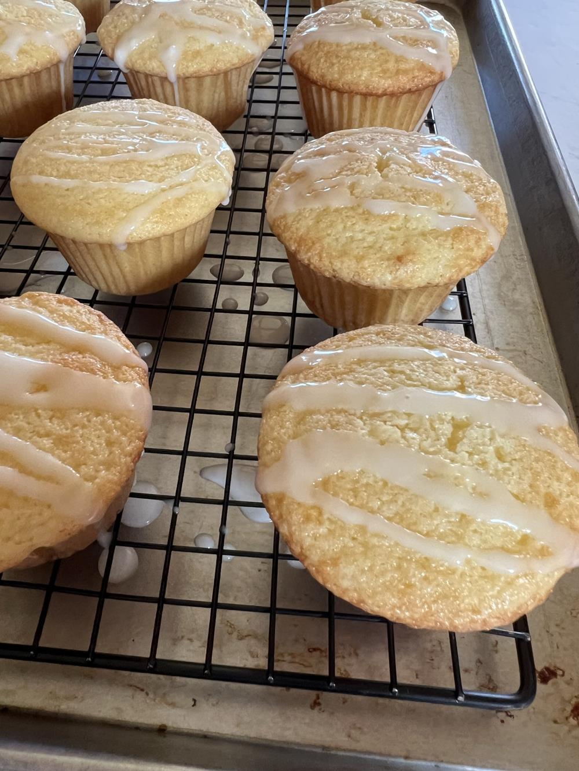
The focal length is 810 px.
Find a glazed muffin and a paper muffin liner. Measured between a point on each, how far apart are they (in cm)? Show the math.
Glazed muffin: at (382, 222), depth ~ 25.3 cm
Paper muffin liner: at (362, 299), depth ~ 26.3 cm
Difference in the image plane ~ 2.3 cm
Depth difference = 26.3 - 25.3 = 1.0 cm
Distance = sqrt(difference in the image plane**2 + depth difference**2) = sqrt(2.3**2 + 1.0**2) = 2.5 cm
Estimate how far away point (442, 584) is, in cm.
19.8
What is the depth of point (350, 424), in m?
0.214
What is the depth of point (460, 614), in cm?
19.7
